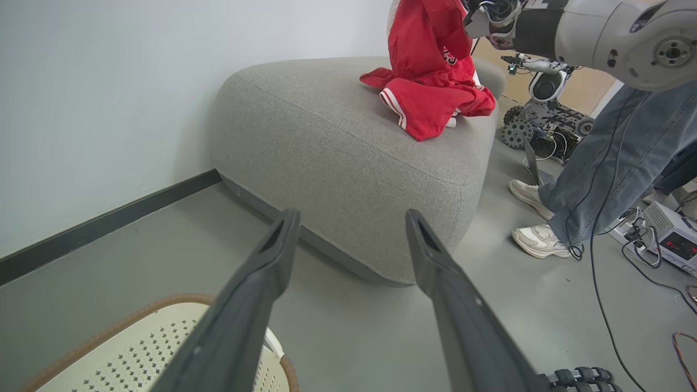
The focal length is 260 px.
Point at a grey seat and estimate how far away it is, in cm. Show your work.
Location: (326, 136)
Edge pixels: (217, 94), (474, 214)
Size in the image = √((474 - 217)² + (214 - 94)²) = 284 px
Physical size ≈ 53.5 cm
Distance from the camera = focal length × physical size / size in the image = 260 × 53.5 / 284 = 49.0 cm
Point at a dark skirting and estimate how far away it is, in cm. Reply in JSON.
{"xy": [109, 222], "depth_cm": 50.1}
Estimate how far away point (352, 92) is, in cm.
51.2
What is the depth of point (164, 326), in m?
0.335
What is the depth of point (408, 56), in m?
0.449
